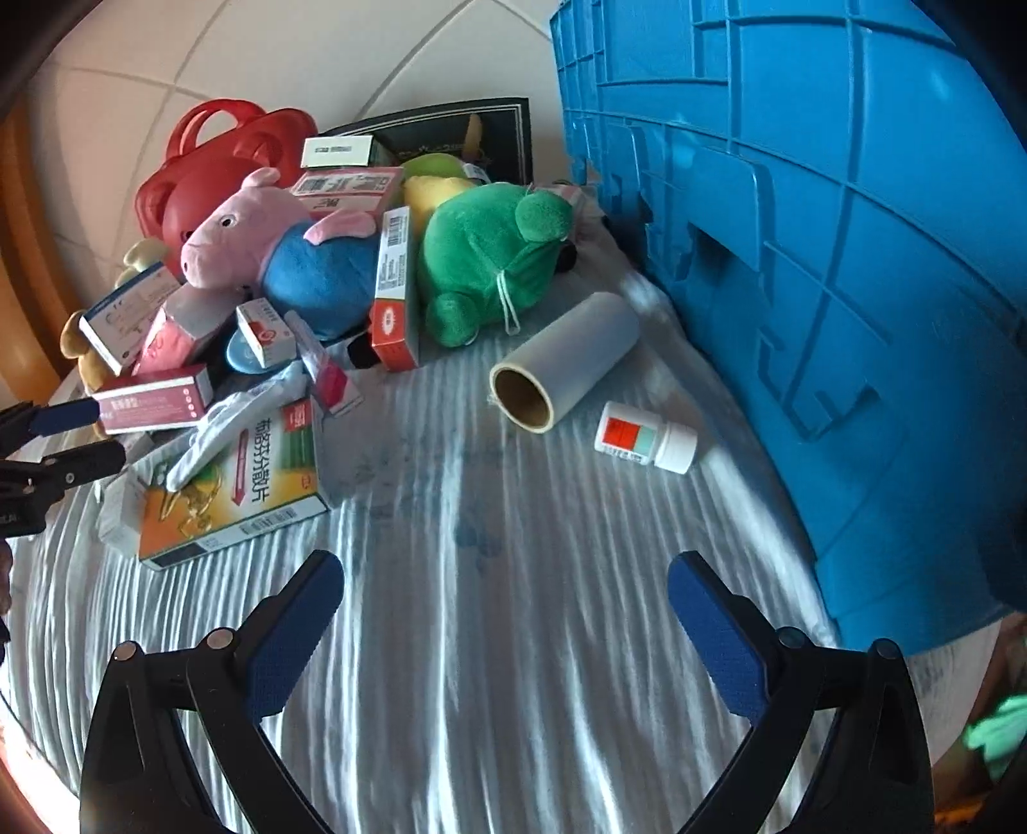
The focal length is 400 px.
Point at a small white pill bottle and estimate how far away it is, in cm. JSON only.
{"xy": [629, 432], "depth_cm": 19.1}
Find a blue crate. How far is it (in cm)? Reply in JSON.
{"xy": [764, 145], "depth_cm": 8.5}
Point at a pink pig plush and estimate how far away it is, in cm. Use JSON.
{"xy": [258, 241], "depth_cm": 22.8}
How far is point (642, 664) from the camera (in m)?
0.130
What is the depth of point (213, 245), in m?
0.207
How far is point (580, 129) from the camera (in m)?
0.288
